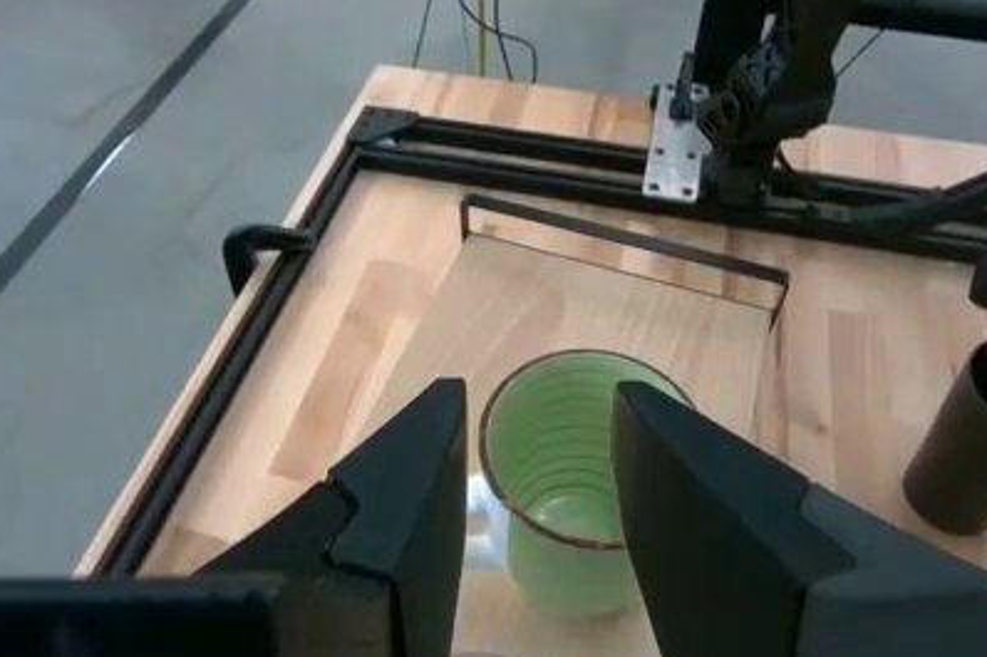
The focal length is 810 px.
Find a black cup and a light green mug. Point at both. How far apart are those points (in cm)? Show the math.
Black cup: at (975, 452), depth ≈ 48.2 cm
Light green mug: at (541, 492), depth ≈ 36.6 cm
Offset across the image ≈ 27.4 cm
Depth offset = 48.2 - 36.6 = 11.6 cm
Straight-line distance = √(offset across the image² + depth offset²) = √(27.4² + 11.6²) = 29.8 cm
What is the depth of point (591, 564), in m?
0.30
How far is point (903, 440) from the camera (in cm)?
58.9
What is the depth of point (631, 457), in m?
0.10
